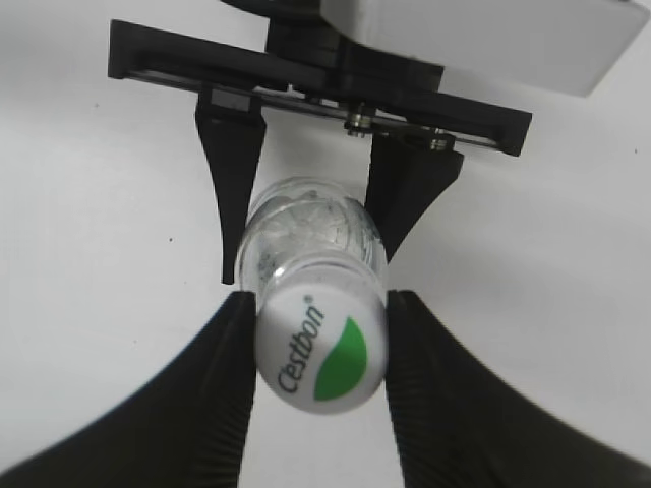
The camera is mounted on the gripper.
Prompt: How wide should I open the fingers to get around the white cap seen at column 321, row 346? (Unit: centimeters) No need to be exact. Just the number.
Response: 3

